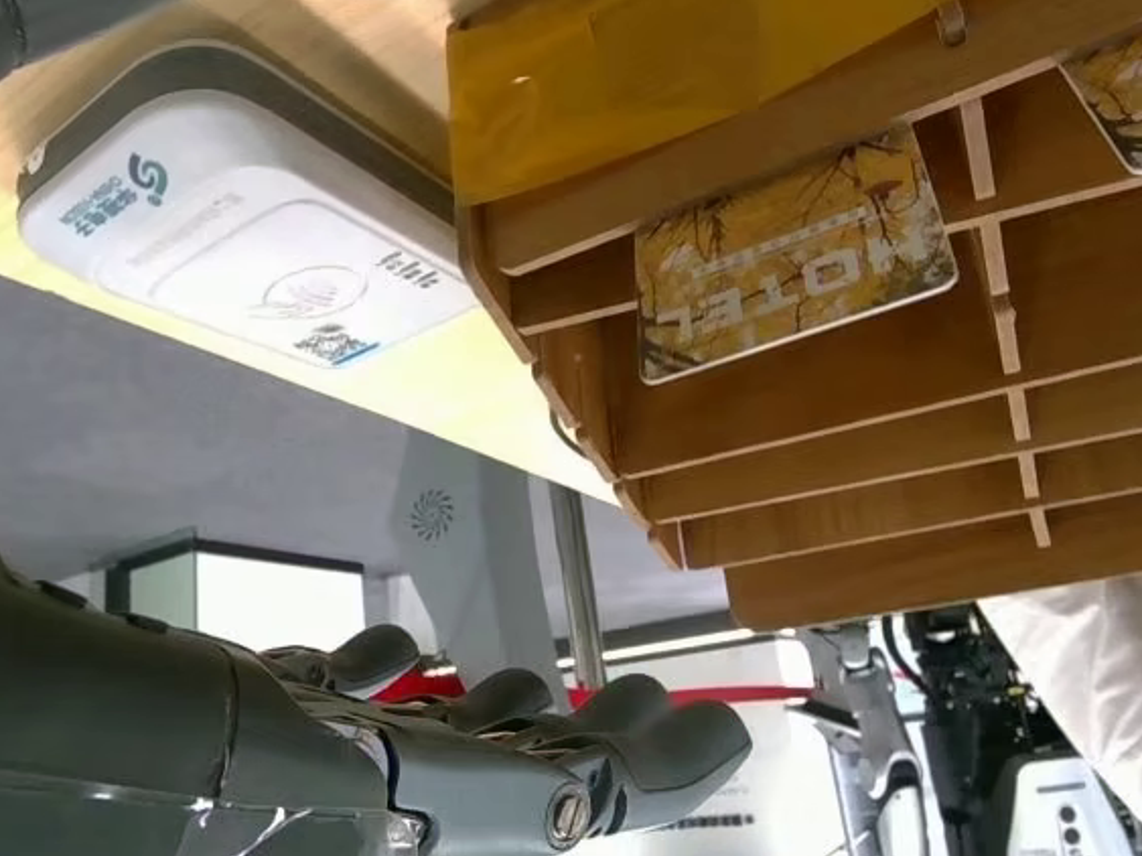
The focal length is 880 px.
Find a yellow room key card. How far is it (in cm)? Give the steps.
Pixel: (798, 254)
Edges: (640, 302), (936, 204)
Apparent span = √((936 - 640)² + (302 - 204)²) = 312 px
True span ≈ 5.2 cm
Distance = focal length × true span / apparent span = 880 × 5.2 / 312 = 14.7 cm
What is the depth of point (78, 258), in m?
0.226
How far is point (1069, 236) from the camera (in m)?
0.204
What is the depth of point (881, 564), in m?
0.279
